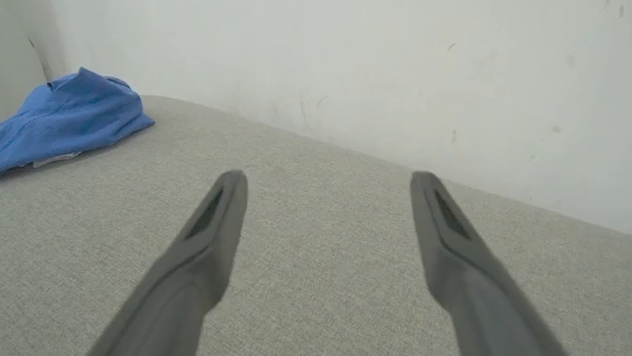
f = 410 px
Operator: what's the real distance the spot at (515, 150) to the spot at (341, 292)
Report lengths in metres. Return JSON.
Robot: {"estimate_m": 0.375}
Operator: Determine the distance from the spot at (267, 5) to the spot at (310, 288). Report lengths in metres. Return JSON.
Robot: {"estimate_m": 0.509}
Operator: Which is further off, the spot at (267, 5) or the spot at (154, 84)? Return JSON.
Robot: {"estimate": "spot at (154, 84)"}
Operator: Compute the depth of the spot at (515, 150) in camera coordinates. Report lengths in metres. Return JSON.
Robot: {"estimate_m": 0.556}
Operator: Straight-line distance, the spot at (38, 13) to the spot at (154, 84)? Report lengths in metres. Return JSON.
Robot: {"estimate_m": 0.429}
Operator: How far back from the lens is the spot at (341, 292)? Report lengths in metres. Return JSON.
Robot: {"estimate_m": 0.305}
